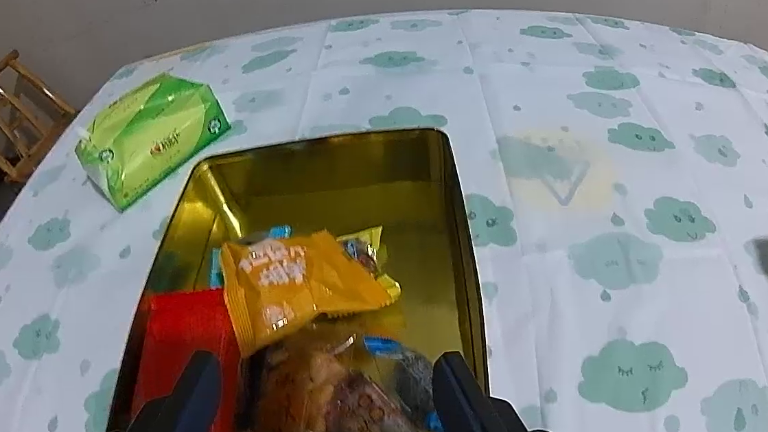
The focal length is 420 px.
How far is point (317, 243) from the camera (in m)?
0.232
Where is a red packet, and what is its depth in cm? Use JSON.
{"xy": [184, 324], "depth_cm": 20.3}
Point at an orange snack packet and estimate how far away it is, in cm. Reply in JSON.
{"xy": [280, 283], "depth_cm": 20.0}
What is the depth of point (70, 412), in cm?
23.8
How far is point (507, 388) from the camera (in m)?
0.196
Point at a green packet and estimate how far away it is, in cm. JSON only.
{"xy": [165, 119], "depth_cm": 34.7}
